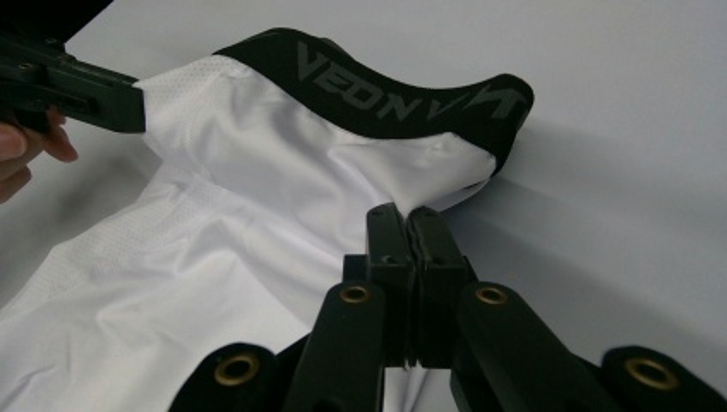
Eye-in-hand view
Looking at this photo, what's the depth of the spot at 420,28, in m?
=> The spot at 420,28 sits about 0.234 m away.
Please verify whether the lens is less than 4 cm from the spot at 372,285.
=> no
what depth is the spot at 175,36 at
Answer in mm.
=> Close to 358 mm.
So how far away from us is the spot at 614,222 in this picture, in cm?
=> Its depth is about 13.5 cm.
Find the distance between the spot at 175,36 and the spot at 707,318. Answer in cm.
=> They're about 42.6 cm apart.
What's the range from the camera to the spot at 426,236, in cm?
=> Maybe 8.6 cm.
